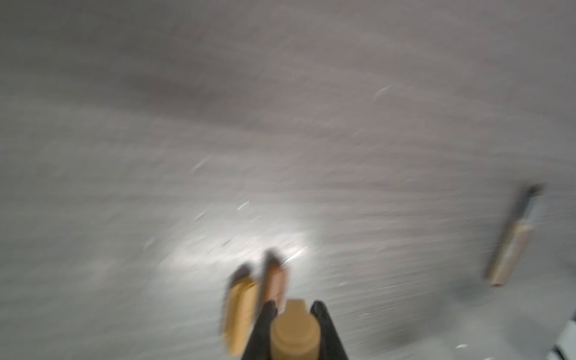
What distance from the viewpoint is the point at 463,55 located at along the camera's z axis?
0.17m

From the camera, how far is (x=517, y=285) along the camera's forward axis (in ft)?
1.13

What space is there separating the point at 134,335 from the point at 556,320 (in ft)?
2.30

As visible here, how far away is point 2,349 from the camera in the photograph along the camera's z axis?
132mm

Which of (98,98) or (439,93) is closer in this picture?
(98,98)

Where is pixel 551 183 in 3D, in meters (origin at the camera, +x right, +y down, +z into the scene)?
(0.305, 0.004, 0.283)

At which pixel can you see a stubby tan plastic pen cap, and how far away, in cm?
(295, 335), 5.8 cm

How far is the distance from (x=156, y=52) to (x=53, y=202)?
8.2 centimetres

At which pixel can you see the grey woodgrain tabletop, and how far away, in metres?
[158,119], 0.121 metres

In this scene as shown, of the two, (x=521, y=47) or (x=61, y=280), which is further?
(x=521, y=47)

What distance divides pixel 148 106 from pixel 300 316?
11.0 centimetres

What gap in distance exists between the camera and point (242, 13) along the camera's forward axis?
0.12 m

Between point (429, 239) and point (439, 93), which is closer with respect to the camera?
point (439, 93)

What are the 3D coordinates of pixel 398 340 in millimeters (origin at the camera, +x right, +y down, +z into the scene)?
(123, 168, 277)

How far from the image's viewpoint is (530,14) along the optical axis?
185 mm

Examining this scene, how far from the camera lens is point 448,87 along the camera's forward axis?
18.0cm

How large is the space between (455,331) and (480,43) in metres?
0.32

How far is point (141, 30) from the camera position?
0.11 metres

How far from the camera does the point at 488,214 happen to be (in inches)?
10.11
